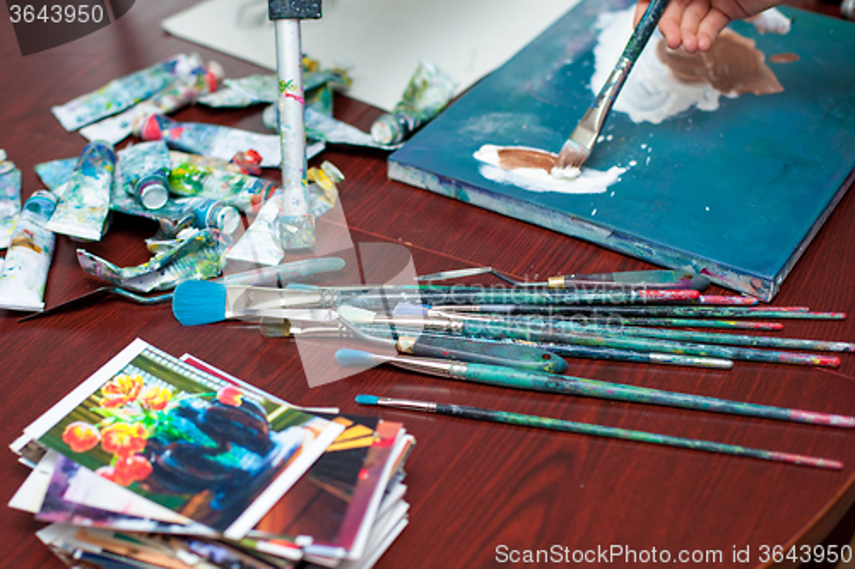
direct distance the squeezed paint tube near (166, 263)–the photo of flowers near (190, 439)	5.6 inches.
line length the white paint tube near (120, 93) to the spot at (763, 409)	18.3 inches.
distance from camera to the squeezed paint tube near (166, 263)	23.4 inches.
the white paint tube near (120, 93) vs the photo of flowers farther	The white paint tube.
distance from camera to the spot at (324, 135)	27.5 inches.
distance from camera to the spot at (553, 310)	22.2 inches.
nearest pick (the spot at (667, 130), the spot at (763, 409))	The spot at (763, 409).
